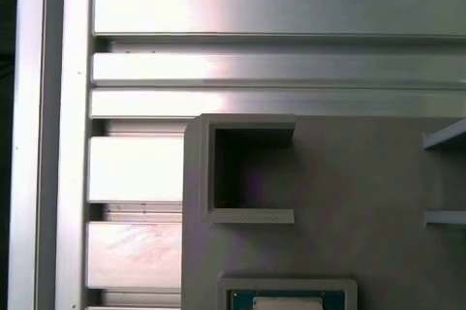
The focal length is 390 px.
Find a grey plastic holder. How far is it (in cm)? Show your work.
Position in the image: (232, 138)
Endpoints: (246, 223), (247, 117)
Apparent size = √((247 - 246)² + (223 - 117)²) = 106 px
Real size ≈ 3.8 cm
Distance from the camera = focal length · real size / apparent size = 390 · 3.8 / 106 = 14.0 cm
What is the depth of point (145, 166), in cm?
18.0
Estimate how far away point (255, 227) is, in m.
0.171
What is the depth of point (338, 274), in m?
0.170
